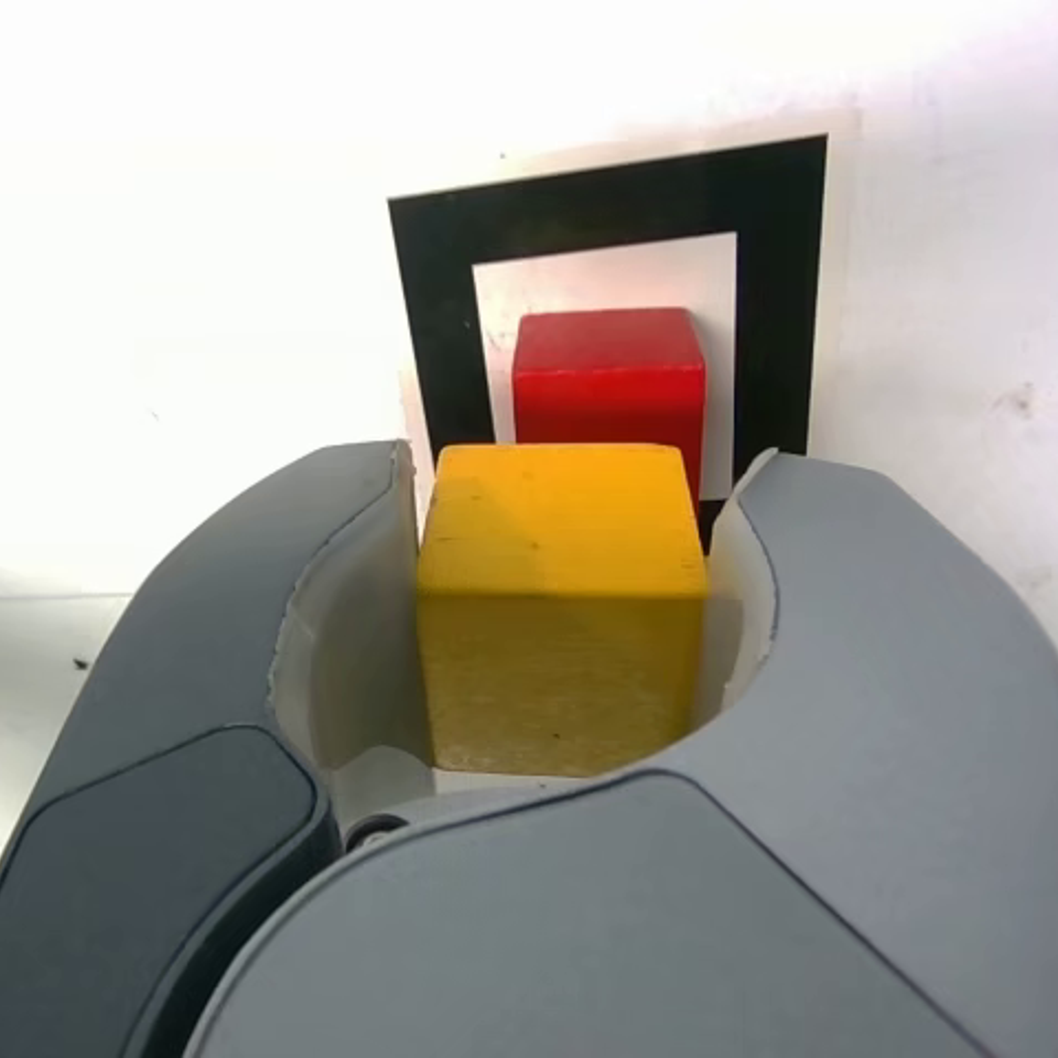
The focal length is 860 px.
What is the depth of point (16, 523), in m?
0.28
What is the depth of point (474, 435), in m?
0.23
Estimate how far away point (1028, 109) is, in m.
0.17
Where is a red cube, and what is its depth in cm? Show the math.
Location: (620, 373)
Edges: (514, 404), (704, 404)
Apparent size = 704 - 514 = 190 px
Real size ~ 3.9 cm
Depth = focal length * real size / apparent size = 860 * 3.9 / 190 = 17.7 cm
